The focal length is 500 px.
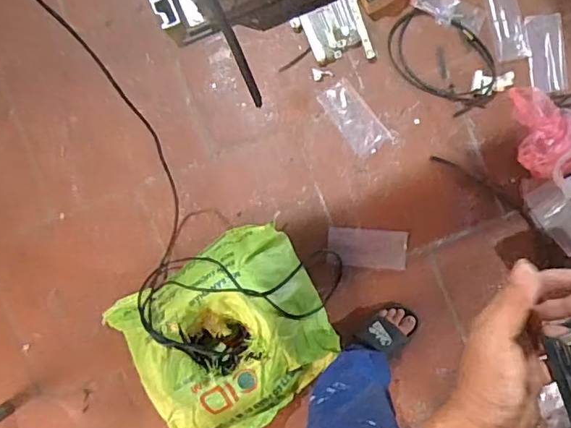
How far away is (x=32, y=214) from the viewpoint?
4.511ft

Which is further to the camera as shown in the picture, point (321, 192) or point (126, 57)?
point (126, 57)

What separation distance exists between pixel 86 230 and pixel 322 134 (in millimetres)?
624

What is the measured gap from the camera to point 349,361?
1.027m

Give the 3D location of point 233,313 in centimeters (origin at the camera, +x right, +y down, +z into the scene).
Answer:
(-11.0, 22.3, 114.0)

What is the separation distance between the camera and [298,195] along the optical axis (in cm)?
124.1

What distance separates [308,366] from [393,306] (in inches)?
9.73

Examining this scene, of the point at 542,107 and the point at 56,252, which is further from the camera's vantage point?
the point at 56,252

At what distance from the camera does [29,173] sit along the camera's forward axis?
1.368 metres

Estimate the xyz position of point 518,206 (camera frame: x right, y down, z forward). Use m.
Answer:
(0.565, -0.019, 1.157)

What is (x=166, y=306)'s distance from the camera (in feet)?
3.778

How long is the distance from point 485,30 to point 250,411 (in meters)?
1.051

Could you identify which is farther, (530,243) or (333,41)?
(333,41)

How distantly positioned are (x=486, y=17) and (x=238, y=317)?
36.32 inches

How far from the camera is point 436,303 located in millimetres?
1188

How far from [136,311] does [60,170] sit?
418 millimetres

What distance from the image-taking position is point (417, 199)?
3.912 ft

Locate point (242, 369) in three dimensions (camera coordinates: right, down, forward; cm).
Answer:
(-9.1, 34.3, 111.9)

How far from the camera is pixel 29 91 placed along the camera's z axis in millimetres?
1380

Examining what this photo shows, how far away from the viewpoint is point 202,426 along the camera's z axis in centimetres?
114.5

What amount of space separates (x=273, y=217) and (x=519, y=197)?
1.966 feet
